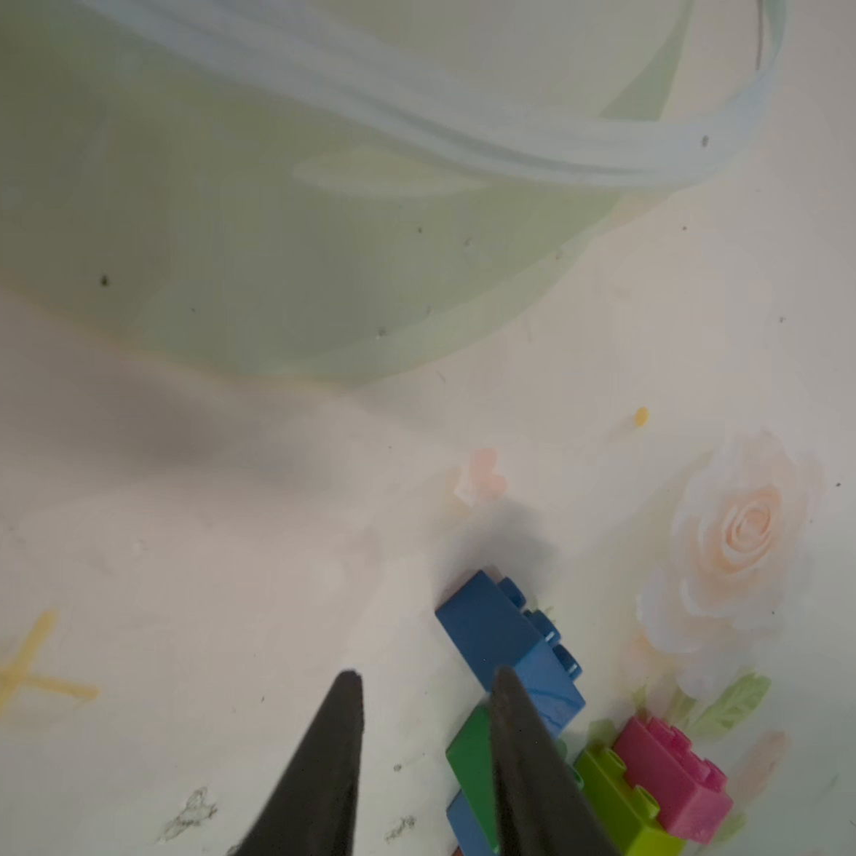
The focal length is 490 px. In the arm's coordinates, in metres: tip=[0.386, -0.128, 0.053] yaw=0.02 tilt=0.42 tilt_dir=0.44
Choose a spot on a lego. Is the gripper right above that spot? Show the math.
Lego: at (680, 777)
Where the gripper would land: (368, 567)
Error right in the picture ≈ 0.109 m
Error up in the picture ≈ -0.097 m
Picture right, in the arm's axes = (cos(yaw), sin(yaw)) = (cos(0.02), sin(0.02)) = (1.000, 0.020)
Picture up, in the arm's axes = (-sin(yaw), cos(yaw)) = (-0.020, 1.000)
Move = error right · picture right + error up · picture up = 0.109 · (1.000, 0.020) + (-0.097) · (-0.020, 1.000) = (0.111, -0.095) m
Goal = tip + move = (0.386, -0.128) + (0.111, -0.095) = (0.497, -0.223) m
Distance to move = √(0.111² + (-0.095)²) = 0.146 m
Lined up (within 0.02 m)? 0.146 ≥ 0.02, so no
